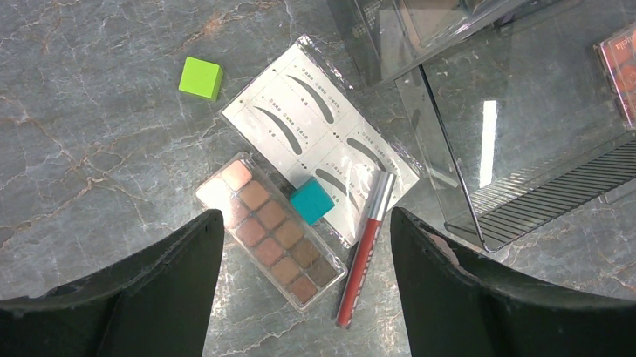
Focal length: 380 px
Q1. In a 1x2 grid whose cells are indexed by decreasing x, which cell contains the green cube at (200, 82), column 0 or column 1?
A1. column 1

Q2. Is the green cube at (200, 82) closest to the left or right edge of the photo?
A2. left

